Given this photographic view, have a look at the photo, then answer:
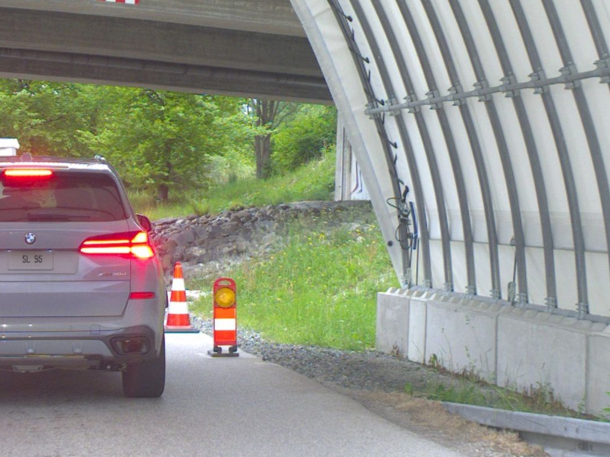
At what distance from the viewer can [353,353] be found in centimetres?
1958

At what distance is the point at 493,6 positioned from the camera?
16.1 meters

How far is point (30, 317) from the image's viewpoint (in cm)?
1338

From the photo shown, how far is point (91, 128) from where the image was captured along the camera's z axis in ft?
199

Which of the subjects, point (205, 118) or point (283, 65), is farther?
point (205, 118)

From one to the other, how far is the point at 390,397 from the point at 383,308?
763 cm

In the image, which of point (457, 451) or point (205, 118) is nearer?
point (457, 451)

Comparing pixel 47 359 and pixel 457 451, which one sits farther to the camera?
pixel 47 359

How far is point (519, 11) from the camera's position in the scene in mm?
15656

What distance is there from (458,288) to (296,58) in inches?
922

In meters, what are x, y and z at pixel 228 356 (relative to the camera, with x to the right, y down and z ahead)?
(-0.70, 1.18, 18.52)

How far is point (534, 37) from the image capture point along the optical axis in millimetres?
15537

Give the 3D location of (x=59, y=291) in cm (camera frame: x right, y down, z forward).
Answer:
(-164, 42, 1339)

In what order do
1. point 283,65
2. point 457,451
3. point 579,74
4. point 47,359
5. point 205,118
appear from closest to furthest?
point 457,451, point 47,359, point 579,74, point 283,65, point 205,118

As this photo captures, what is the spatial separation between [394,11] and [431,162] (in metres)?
1.63

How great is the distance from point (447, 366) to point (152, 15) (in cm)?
1725

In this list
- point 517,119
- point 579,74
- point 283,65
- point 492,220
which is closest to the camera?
point 579,74

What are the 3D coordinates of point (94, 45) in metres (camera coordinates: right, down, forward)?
(-4.21, -3.63, 40.02)

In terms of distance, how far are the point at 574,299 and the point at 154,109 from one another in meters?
41.6

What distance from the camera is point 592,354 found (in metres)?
14.6

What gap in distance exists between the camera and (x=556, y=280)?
55.6 feet

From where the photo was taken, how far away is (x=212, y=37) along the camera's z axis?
41.7m

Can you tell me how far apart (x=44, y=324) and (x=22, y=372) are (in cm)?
81
